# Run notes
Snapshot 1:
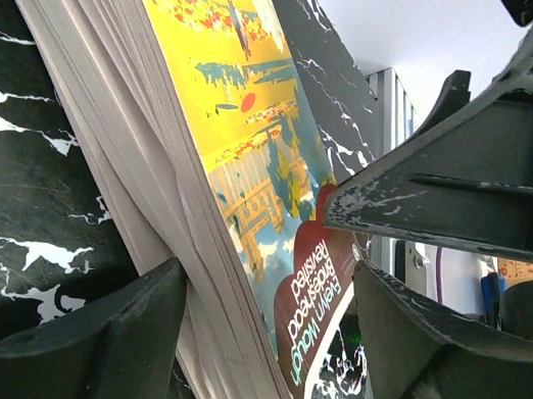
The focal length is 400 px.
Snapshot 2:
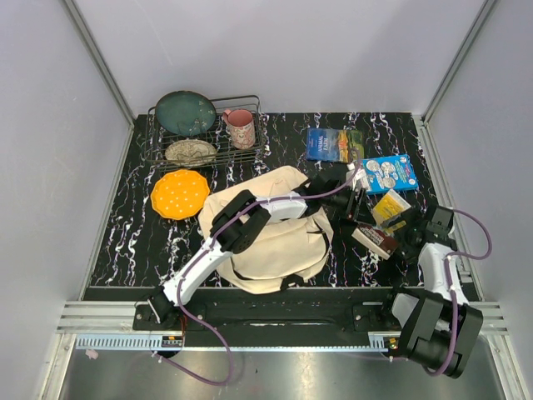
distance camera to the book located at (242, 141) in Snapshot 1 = 15.2 centimetres.
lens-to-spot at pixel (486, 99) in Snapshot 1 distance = 14.0 centimetres.
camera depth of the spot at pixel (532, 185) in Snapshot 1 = 13.7 centimetres.
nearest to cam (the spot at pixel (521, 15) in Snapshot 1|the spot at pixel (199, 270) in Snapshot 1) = The spot at pixel (199, 270) in Snapshot 1.
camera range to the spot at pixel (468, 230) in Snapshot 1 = 14.2 centimetres.
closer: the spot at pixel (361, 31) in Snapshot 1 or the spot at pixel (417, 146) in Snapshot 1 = The spot at pixel (417, 146) in Snapshot 1.
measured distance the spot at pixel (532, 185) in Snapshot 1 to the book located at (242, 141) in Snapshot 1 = 10.5 centimetres.
